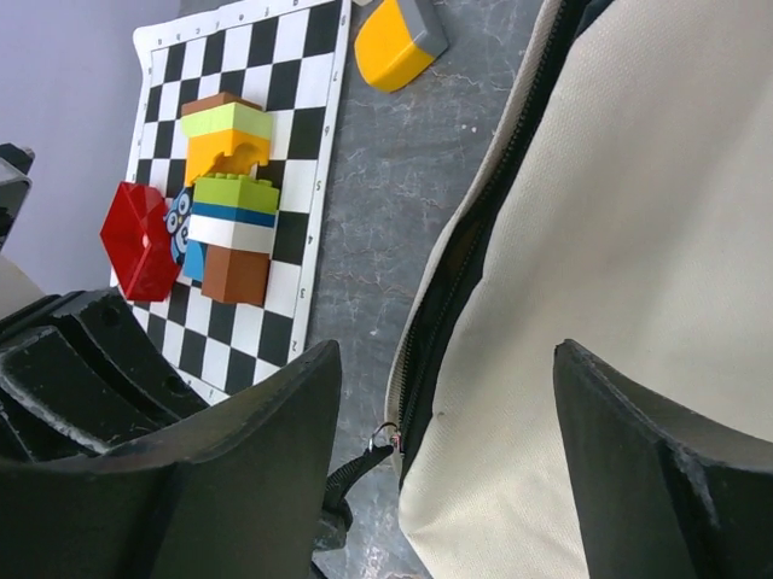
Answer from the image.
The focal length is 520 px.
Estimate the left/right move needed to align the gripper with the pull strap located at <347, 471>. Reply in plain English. With respect to the gripper tips, the lateral displacement of the pull strap located at <347, 471> is 3.8 centimeters left.
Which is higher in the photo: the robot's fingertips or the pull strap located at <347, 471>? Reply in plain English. In the photo, the robot's fingertips appear higher than the pull strap located at <347, 471>.
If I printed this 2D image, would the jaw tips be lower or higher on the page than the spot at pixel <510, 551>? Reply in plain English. The jaw tips are higher in the 2D image.
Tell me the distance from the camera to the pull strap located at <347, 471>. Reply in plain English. The depth of the pull strap located at <347, 471> is 19.7 centimeters.
